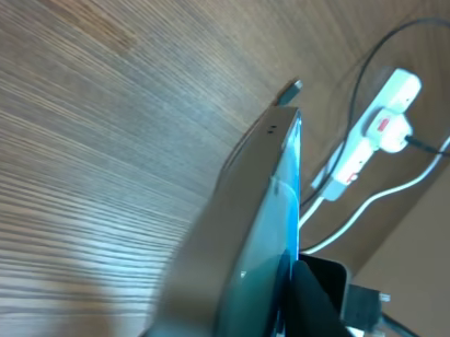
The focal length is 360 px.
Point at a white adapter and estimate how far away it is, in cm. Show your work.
Position in the image: (377, 134)
Endpoints: (330, 201), (420, 80)
Apparent size = sqrt((420 - 330)^2 + (201 - 80)^2) = 151 px
Real size ≈ 20.7 cm
Distance from the camera = focal length * real size / apparent size = 360 * 20.7 / 151 = 49.4 cm
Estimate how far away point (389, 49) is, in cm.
44.6
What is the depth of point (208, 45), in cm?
29.9
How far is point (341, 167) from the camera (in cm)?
49.0
